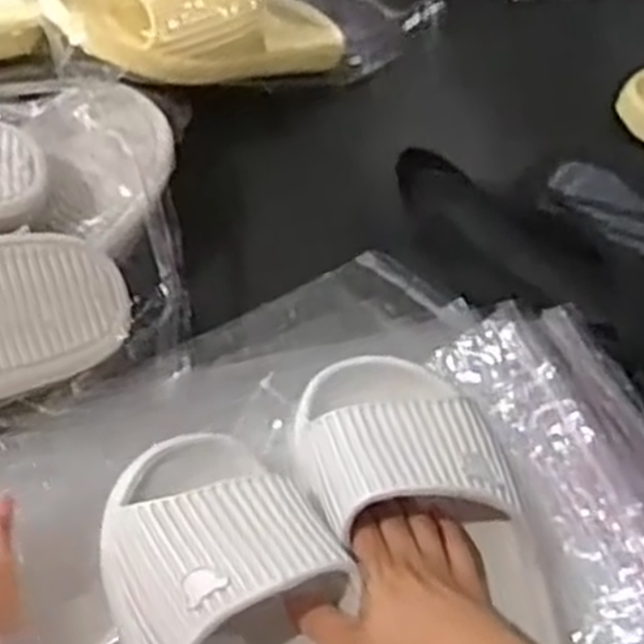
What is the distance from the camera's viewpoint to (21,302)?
54.9cm

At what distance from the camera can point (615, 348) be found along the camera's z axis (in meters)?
0.648

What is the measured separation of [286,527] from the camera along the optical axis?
0.479 m

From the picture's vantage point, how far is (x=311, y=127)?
0.805 metres

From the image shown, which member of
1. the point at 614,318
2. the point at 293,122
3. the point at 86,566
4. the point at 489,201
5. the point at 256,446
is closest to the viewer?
the point at 86,566

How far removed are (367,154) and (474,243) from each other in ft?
0.426

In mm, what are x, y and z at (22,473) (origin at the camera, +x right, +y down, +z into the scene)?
(-173, 86, 526)

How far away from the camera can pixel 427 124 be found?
2.631 feet

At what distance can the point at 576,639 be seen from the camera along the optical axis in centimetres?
50.5

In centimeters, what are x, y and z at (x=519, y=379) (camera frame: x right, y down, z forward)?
(11.5, 3.7, 58.8)

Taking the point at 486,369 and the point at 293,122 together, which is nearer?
the point at 486,369

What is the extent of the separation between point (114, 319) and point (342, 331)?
0.510 ft

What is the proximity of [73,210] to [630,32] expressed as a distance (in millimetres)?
574

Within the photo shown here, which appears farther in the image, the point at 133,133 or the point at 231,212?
the point at 231,212

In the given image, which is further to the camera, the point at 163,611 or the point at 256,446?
the point at 256,446

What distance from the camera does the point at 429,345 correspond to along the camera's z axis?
63.5cm

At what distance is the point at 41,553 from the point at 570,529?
295mm

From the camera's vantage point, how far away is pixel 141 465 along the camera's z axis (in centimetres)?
51.3

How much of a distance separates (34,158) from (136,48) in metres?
0.135

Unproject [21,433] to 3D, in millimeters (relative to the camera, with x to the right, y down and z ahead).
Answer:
(-179, 65, 544)

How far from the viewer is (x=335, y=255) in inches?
27.64

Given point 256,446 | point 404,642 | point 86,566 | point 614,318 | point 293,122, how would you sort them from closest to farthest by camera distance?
point 404,642 → point 86,566 → point 256,446 → point 614,318 → point 293,122

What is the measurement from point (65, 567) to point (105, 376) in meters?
0.123
